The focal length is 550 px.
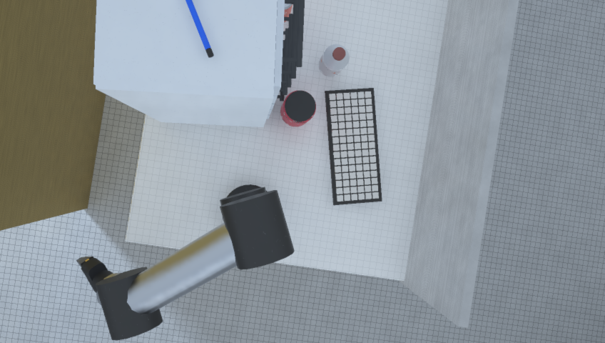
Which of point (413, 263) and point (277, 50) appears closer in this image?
point (277, 50)

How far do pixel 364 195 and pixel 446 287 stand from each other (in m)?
0.359

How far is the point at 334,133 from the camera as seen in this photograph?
1443mm

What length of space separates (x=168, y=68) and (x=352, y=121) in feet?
2.328

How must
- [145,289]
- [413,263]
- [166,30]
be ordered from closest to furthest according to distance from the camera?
[166,30] < [145,289] < [413,263]

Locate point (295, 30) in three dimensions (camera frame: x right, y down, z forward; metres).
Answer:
(-0.014, -0.261, 1.020)

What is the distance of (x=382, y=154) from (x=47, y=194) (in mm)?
981

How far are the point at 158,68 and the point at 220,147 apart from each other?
0.618 meters

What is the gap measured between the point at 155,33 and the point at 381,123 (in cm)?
78.5

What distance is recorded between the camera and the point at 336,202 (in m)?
1.448

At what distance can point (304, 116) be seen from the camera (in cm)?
130.6

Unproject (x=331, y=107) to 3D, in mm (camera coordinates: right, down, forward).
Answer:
(76, -167, 1445)

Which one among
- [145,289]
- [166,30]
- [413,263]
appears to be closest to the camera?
[166,30]

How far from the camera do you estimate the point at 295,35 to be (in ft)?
3.346

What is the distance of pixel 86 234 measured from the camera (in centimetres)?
206.3

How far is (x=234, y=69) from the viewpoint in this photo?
32.74 inches

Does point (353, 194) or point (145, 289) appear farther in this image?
point (353, 194)

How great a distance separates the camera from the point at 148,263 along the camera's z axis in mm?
2086

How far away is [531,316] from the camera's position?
7.325ft

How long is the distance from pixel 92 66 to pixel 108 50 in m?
1.132

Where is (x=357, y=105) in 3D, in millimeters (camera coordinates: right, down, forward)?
(143, -173, 1448)

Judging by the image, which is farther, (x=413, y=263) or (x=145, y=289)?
(x=413, y=263)

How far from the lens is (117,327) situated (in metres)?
1.080
